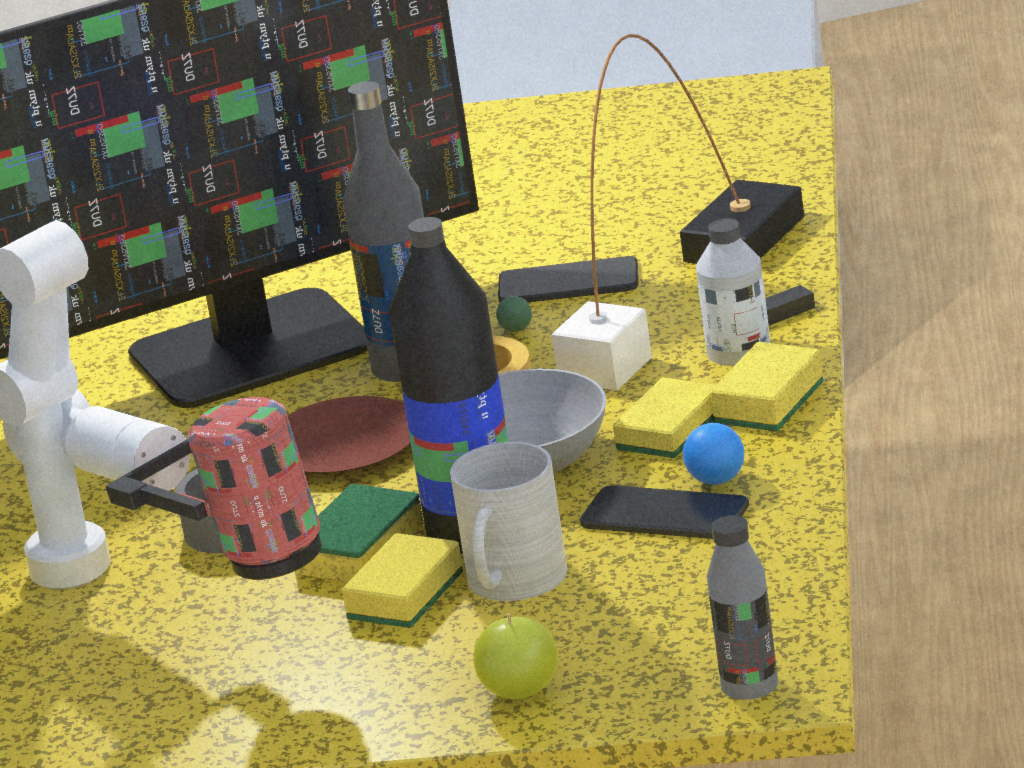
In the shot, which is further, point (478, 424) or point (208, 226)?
point (208, 226)

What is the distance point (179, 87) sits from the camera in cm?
397.1

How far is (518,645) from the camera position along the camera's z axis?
3.409 meters

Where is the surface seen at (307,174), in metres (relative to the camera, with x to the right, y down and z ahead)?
(-0.205, -0.210, 4.065)

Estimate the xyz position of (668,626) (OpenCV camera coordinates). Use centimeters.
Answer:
(13.6, 21.0, 351.9)

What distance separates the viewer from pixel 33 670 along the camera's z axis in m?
3.600

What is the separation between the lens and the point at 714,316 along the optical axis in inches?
154.54

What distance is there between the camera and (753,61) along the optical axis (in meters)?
5.401

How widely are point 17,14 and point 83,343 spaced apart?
2.061 metres

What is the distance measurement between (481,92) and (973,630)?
1.120 metres

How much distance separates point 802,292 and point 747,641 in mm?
731

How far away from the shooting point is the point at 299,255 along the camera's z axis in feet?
13.435

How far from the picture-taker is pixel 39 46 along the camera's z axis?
3895mm

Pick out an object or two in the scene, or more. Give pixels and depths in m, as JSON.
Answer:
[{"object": "bottle", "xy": [731, 295], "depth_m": 3.908}]

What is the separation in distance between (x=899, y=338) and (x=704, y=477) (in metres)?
1.781

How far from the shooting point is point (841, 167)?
596.9cm

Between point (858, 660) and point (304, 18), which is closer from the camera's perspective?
point (304, 18)

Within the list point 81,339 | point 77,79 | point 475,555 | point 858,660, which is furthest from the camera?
point 858,660
